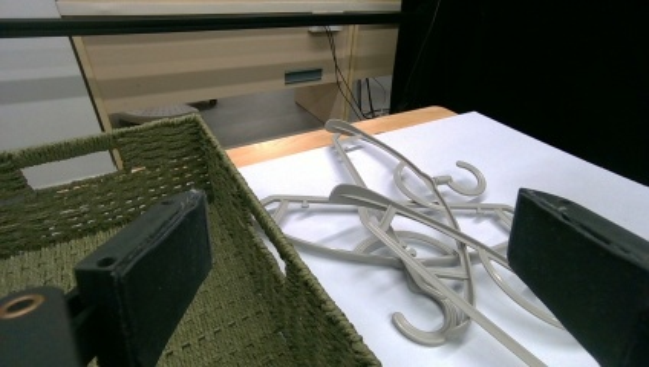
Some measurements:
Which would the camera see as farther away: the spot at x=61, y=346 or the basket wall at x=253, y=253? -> The basket wall at x=253, y=253 is deeper.
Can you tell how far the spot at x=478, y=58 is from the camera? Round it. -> Looks like 127 cm.
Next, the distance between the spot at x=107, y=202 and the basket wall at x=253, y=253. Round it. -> I'd say 19 cm.
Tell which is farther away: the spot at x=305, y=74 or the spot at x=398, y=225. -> My answer is the spot at x=305, y=74.
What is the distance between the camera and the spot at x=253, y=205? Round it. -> Around 25 cm.
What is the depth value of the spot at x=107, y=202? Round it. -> It's roughly 36 cm from the lens.
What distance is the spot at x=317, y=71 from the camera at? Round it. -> About 165 cm from the camera.
